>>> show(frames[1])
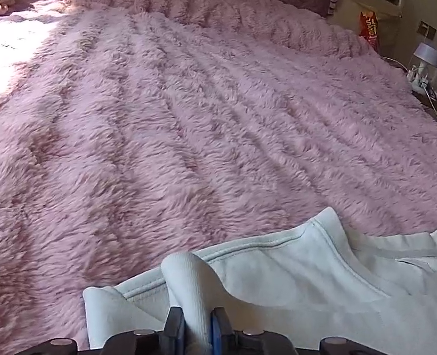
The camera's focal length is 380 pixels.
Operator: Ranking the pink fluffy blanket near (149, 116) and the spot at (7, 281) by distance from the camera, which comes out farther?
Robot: the pink fluffy blanket near (149, 116)
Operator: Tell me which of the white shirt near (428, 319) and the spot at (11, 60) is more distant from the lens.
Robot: I think the spot at (11, 60).
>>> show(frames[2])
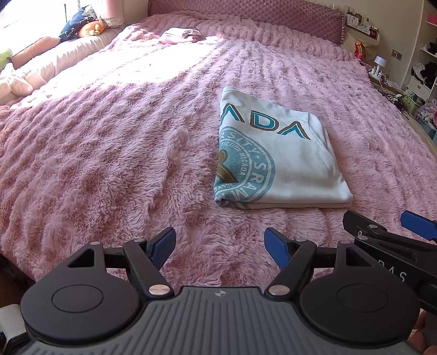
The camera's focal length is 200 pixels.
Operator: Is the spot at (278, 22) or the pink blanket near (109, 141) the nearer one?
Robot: Closer: the pink blanket near (109, 141)
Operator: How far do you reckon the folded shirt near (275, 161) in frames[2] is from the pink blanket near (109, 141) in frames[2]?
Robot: Around 328 millimeters.
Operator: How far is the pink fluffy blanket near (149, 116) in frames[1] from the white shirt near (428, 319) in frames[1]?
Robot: I get 320 millimeters.
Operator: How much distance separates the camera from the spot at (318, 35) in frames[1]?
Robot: Somewhere near 1265 millimeters.
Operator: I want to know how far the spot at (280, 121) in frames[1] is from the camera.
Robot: Looks like 495 millimeters.
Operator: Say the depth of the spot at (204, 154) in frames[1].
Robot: That's 341 millimeters.
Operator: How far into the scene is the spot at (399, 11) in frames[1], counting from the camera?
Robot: Looks like 1743 millimeters.
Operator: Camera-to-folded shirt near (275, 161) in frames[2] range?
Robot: I'd say 322 millimeters.
